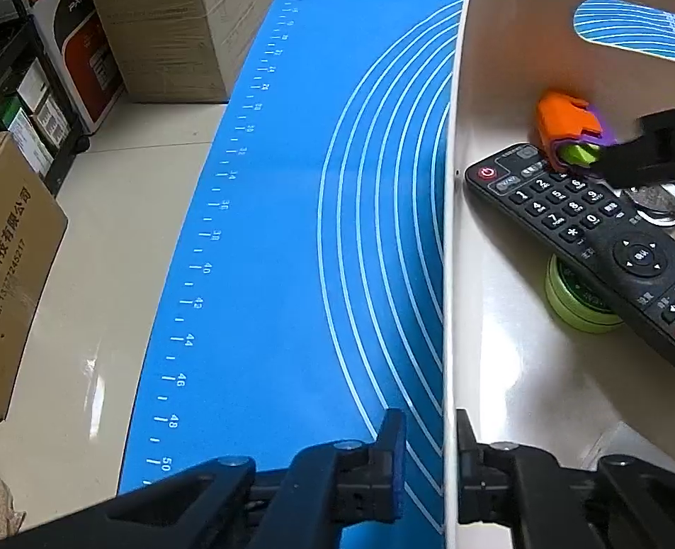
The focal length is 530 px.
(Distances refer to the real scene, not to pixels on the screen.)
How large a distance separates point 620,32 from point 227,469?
1.411 ft

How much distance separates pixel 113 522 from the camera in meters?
0.07

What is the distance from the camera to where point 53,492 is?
0.65m

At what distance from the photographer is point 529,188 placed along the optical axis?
24.1 centimetres

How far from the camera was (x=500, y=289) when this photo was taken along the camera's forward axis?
9.53 inches

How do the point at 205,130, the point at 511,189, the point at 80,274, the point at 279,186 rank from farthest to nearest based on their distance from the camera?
the point at 205,130
the point at 80,274
the point at 279,186
the point at 511,189

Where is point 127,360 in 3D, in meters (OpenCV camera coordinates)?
(-0.321, 0.125, 0.748)

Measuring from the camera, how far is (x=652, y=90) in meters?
0.26

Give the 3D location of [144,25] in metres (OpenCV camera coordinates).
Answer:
(-0.380, -0.465, 0.877)

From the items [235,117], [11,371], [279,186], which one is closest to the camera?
[279,186]

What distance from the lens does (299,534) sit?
0.07 metres

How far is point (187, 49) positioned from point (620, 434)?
96.4cm

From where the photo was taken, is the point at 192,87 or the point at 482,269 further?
the point at 192,87

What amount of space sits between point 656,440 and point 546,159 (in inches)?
5.88

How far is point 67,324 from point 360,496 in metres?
0.83

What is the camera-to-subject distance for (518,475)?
87 millimetres

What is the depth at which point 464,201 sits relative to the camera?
262 mm

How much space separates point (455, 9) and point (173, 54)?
723 mm

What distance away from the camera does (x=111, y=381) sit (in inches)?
28.85

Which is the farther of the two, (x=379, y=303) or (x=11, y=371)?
(x=11, y=371)

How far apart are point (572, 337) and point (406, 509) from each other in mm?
109

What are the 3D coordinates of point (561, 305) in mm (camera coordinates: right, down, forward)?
(101, 14, 224)

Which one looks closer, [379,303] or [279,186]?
[379,303]
